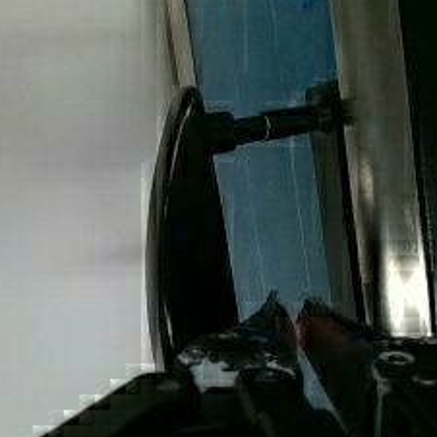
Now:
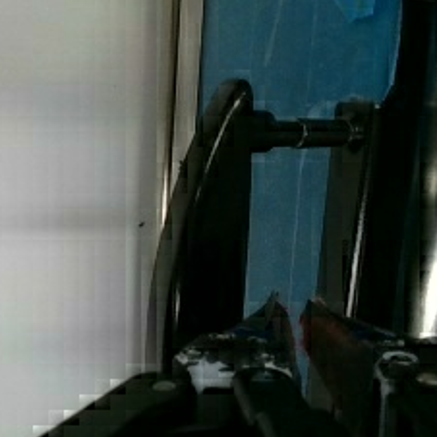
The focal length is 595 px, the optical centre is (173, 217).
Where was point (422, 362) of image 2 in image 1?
on the gripper
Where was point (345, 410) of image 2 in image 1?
on the gripper
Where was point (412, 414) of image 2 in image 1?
on the gripper
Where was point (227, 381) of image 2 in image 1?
on the gripper
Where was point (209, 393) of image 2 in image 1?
on the gripper
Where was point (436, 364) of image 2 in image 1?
on the gripper
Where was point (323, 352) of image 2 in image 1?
on the gripper
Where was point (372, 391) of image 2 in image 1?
on the gripper
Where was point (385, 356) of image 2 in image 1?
on the gripper
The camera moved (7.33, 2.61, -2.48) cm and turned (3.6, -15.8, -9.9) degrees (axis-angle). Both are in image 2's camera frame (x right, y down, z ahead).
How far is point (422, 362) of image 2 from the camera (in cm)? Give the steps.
In image 1: it moves with the camera, so can't triangulate
Depth: about 12.4 cm
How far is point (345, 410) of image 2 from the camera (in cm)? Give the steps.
In image 1: it moves with the camera, so can't triangulate
Depth: about 14.9 cm
